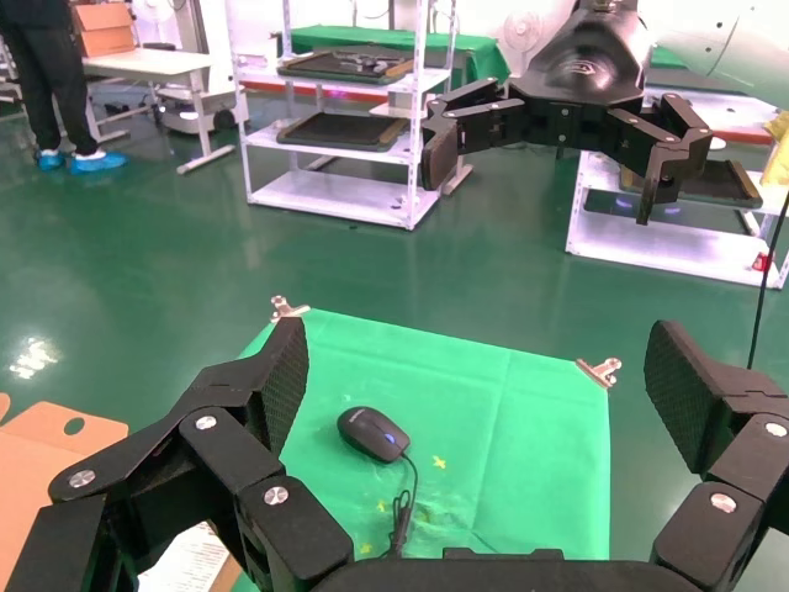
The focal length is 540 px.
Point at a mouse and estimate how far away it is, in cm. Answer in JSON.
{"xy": [371, 432], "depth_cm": 72.3}
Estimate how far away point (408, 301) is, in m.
2.35
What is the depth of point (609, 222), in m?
3.06
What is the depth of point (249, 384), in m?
0.12
